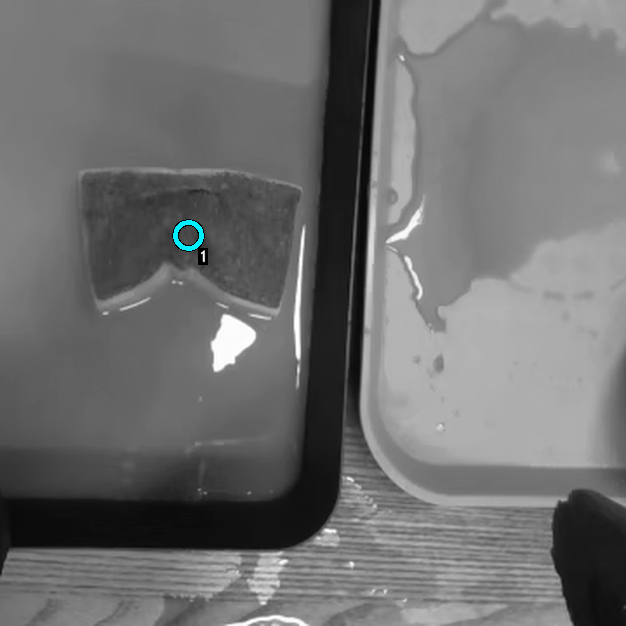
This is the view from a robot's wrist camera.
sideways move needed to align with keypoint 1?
Left by 1.4 inches.

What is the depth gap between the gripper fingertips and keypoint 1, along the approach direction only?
Roughly 5.7 inches.

